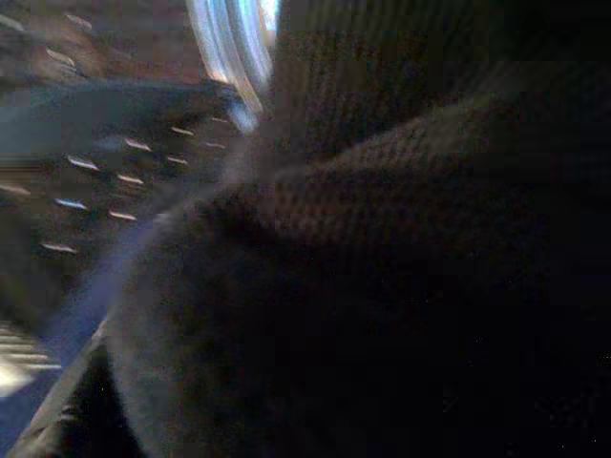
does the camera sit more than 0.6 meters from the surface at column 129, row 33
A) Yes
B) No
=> B
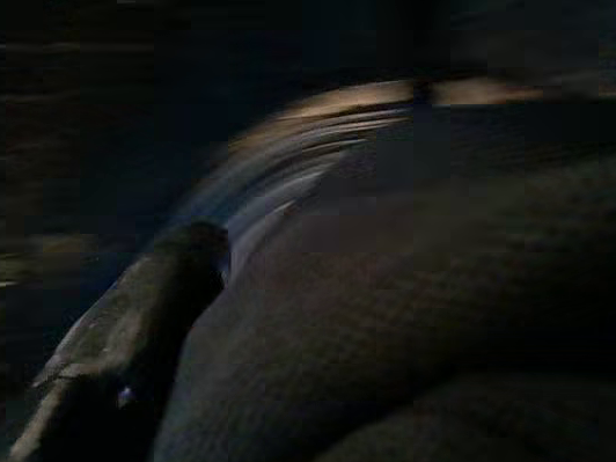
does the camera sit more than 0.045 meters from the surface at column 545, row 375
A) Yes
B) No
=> A
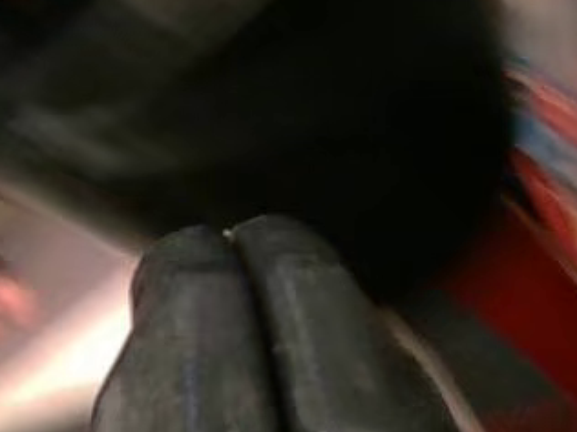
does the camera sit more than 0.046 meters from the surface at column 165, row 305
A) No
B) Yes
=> B
